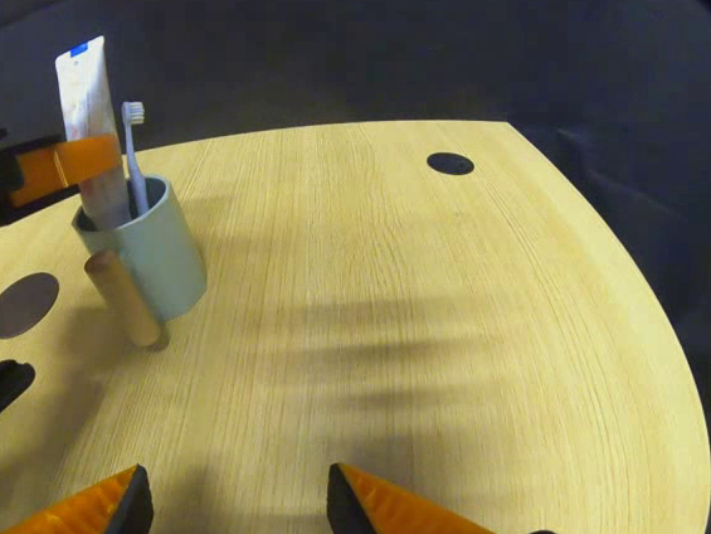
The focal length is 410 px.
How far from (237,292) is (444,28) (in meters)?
0.420

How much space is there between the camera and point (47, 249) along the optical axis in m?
0.365

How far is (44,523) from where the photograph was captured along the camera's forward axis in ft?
0.227

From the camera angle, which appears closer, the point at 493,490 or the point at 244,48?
the point at 493,490

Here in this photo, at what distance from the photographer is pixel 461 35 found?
0.404m

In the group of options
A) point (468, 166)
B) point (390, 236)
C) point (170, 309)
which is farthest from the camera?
point (468, 166)

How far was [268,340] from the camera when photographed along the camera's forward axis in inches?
10.70

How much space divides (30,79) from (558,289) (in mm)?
680

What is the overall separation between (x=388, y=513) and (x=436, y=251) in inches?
10.05

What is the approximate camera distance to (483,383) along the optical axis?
0.810 feet

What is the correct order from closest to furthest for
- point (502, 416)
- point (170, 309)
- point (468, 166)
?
point (502, 416) < point (170, 309) < point (468, 166)

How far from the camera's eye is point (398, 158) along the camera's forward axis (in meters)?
0.449

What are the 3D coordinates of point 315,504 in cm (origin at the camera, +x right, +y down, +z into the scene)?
(-1.2, 14.6, 18.6)

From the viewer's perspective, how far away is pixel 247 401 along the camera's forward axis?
9.24 inches

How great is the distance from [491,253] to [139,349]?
11.80 inches

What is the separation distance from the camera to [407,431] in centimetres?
22.3

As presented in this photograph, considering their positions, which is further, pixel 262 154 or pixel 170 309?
pixel 262 154

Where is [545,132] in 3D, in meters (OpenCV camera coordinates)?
(0.290, -0.217, 0.508)

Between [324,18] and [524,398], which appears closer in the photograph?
[524,398]

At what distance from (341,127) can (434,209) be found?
213 mm

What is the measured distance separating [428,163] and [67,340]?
41.8 centimetres

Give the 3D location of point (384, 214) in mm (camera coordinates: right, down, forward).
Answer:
(29, -54, 373)

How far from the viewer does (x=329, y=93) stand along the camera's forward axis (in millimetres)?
474
